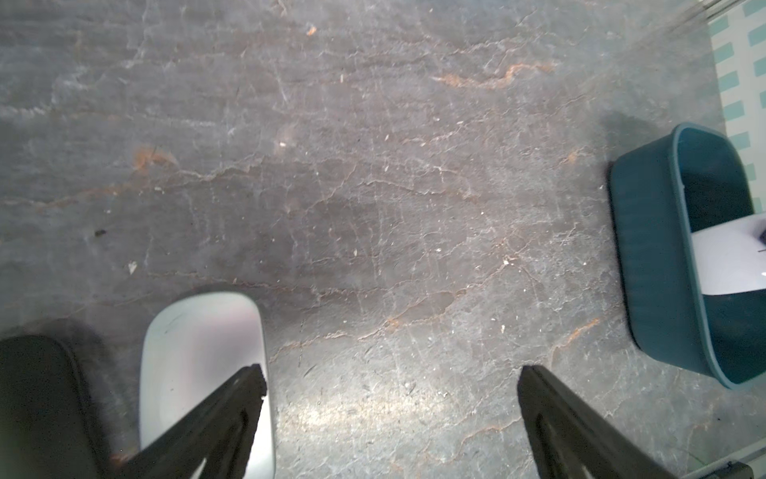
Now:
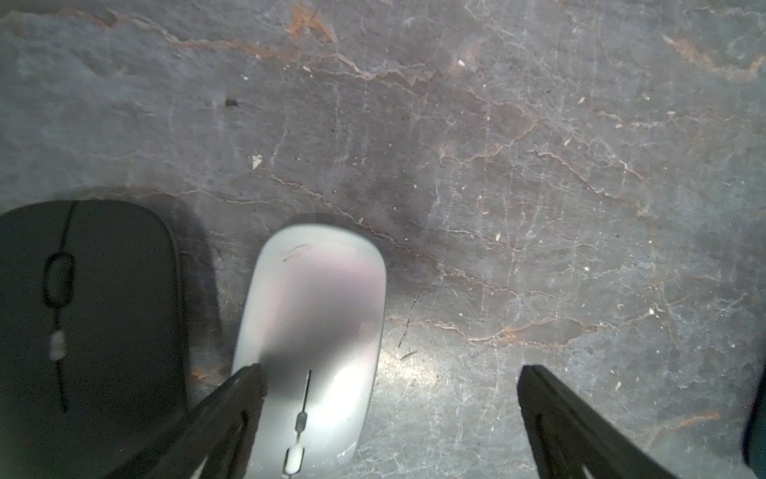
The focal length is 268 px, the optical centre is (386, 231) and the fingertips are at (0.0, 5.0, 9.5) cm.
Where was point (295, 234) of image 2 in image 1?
[172, 310]
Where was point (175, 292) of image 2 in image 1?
[76, 394]
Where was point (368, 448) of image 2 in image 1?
[298, 463]
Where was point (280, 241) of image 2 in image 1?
[160, 319]
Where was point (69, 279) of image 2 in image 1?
out of view
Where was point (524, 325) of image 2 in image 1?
[403, 310]
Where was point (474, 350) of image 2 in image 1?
[367, 345]
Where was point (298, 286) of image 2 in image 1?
[183, 349]
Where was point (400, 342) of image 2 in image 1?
[299, 362]
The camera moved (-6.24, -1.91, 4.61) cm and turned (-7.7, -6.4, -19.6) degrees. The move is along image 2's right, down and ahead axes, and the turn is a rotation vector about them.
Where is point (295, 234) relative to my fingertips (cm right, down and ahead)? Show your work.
Match in image 1: (172, 310)
Lens distortion: small
Corrected for the turn = (172, 310) rotated by (7.7, 6.4, 19.6) degrees = (212, 204)
Shift in x = 212 - 295 = -83 px
Pixels from centre = 212 - 386 = -174 px
Depth = (focal length × move right - pixels from centre × move ahead) / shift = (268 × (-6.24) - (-174) × 4.61) / (-83) = (-1672.32 - (-802.14)) / (-83) = -870.18 / (-83) = 10.5 cm
Right of the camera = (x - centre x) × depth / focal length = (295 - 386) × 10.5 / 268 = -3.6 cm
Down from the camera = (y - centre y) × depth / focal length = (234 - 231) × 10.5 / 268 = 0.1 cm
From the fingertips = (right, down, depth) - fingertips = (-3.6, 0.1, 10.5) - (0.0, 5.0, 9.5) = (-3.6, -4.9, 1.0) cm
Is that point where the fingertips would close? no
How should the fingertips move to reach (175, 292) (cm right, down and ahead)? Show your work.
Match in image 1: (76, 394)
Lens distortion: small
Corrected for the turn = (76, 394) rotated by (7.7, 6.4, 19.6) degrees = (124, 245)
Shift in x = 124 - 175 = -51 px
Pixels from centre = 124 - 386 = -262 px
Depth = (focal length × move right - pixels from centre × move ahead) / shift = (268 × (-6.24) - (-262) × 4.61) / (-51) = (-1672.32 - (-1207.82)) / (-51) = -464.5 / (-51) = 9.1 cm
Right of the camera ≈ -7.2 cm
Down from the camera ≈ 1.9 cm
From the fingertips = (right, down, depth) - fingertips = (-7.2, 1.9, 9.1) - (0.0, 5.0, 9.5) = (-7.2, -3.1, -0.4) cm
Is that point where the fingertips would close? no
